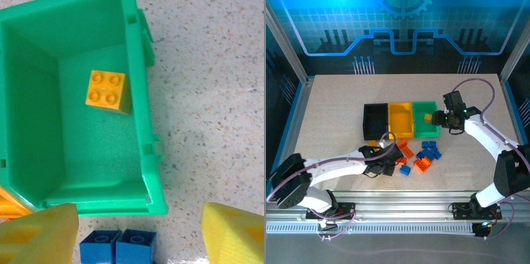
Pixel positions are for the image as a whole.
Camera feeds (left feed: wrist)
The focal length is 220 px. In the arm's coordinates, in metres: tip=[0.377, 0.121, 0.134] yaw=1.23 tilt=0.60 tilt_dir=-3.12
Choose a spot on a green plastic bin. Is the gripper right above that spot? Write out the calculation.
Green plastic bin: pixel (146, 126)
Going straight down, the gripper lands at: (158, 191)
Offset right in the picture ≈ -0.005 m
Offset up in the picture ≈ 0.044 m
Picture right, in the arm's axes = (cos(yaw), sin(yaw)) = (cos(1.23), sin(1.23)) = (0.334, 0.942)
Picture up, in the arm's axes = (-sin(yaw), cos(yaw)) = (-0.942, 0.334)
Move = offset right × picture right + offset up × picture up = -0.005 × (0.334, 0.942) + 0.044 × (-0.942, 0.334) = (-0.043, 0.010) m
Target = tip + move = (0.377, 0.121) + (-0.043, 0.010) = (0.334, 0.131) m
Distance to move = √((-0.043)² + 0.010²) = 0.044 m
Lined up (within 0.02 m)? 0.044 ≥ 0.02, so no
